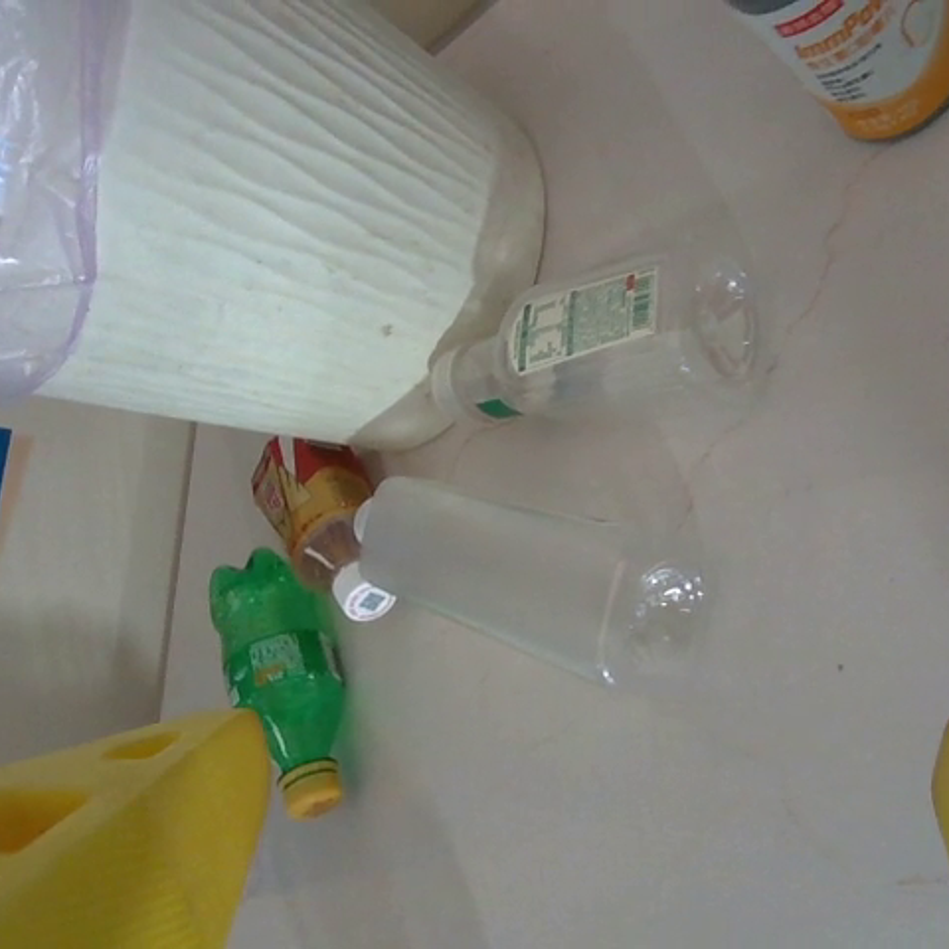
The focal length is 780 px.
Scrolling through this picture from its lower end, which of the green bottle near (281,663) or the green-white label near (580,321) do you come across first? the green bottle
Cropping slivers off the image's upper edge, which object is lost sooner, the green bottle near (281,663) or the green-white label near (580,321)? the green-white label
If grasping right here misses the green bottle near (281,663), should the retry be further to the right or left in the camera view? left
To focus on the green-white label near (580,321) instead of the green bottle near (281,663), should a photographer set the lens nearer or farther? nearer
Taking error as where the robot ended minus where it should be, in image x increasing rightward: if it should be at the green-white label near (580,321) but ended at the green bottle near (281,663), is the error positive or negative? negative
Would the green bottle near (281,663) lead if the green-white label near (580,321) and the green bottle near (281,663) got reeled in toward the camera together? no
